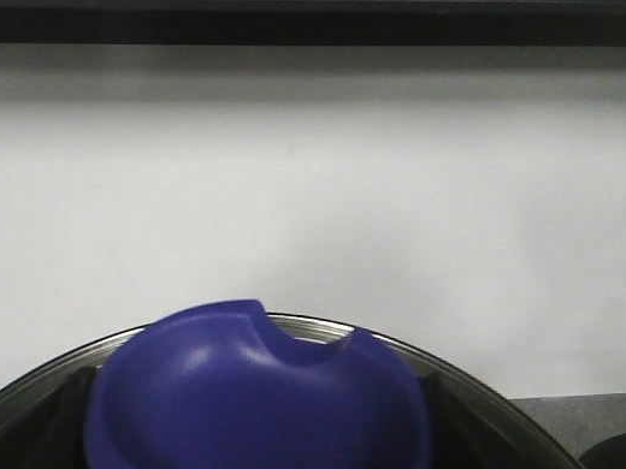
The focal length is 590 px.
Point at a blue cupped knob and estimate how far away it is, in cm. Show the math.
Location: (241, 439)
Edges: (86, 428), (429, 428)
Span in the image = 429 - 86 = 343 px
Real span ≈ 5.6 cm
Distance = focal length · real span / span in the image = 590 · 5.6 / 343 = 9.6 cm
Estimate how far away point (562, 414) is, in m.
0.509
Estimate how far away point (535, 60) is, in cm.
38.1
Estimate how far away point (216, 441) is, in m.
0.105
